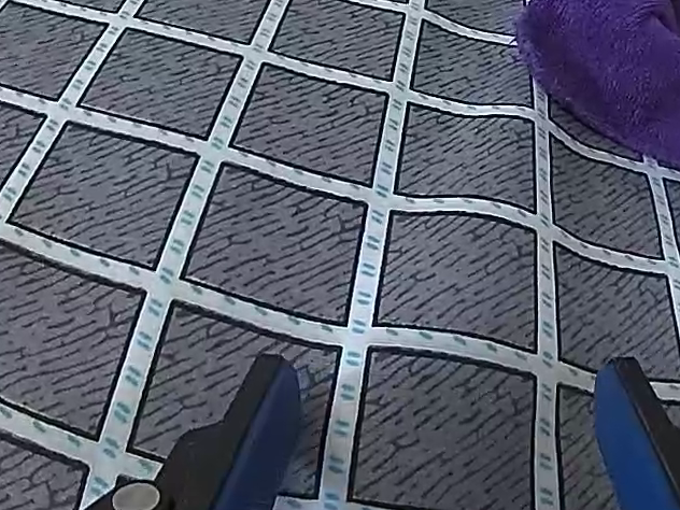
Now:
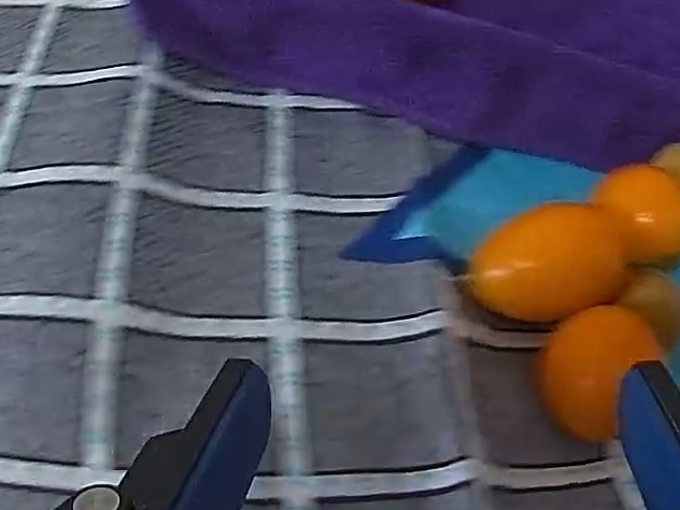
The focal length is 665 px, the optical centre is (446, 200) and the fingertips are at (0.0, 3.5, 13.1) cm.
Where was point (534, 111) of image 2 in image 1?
out of view
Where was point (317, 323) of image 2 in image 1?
out of view
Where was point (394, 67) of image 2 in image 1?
out of view
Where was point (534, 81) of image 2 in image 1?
out of view
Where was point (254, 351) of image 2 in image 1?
[677, 415]
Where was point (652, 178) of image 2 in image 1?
out of view
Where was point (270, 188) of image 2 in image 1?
[664, 256]
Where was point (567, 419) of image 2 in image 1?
out of view
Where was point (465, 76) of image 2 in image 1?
out of view
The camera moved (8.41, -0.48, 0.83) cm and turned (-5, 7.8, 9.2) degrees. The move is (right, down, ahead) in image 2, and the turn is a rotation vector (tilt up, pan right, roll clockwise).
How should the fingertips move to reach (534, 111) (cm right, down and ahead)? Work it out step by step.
In image 1: out of view, so can't triangulate
Estimated depth ≈ 20.2 cm
Right of the camera = (x - centre x) · depth / focal length = (534 - 446) · 20.2 / 665 = 2.7 cm
Down from the camera = (y - centre y) · depth / focal length = (111 - 200) · 20.2 / 665 = -2.7 cm
Offset = (right, down, depth) - fingertips = (2.7, -2.7, 20.2) - (0.0, 3.5, 13.1) = (2.7, -6.2, 7.1) cm
Would closing now pinch that exact spot? no
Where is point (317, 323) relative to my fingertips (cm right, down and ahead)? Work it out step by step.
In image 1: out of view, so can't triangulate
Estimated depth ≈ 15.4 cm
Right of the camera = (x - centre x) · depth / focal length = (317 - 446) · 15.4 / 665 = -3.0 cm
Down from the camera = (y - centre y) · depth / focal length = (323 - 200) · 15.4 / 665 = 2.8 cm
Offset = (right, down, depth) - fingertips = (-3.0, 2.8, 15.4) - (0.0, 3.5, 13.1) = (-3.0, -0.7, 2.3) cm
Would closing now pinch that exact spot? no
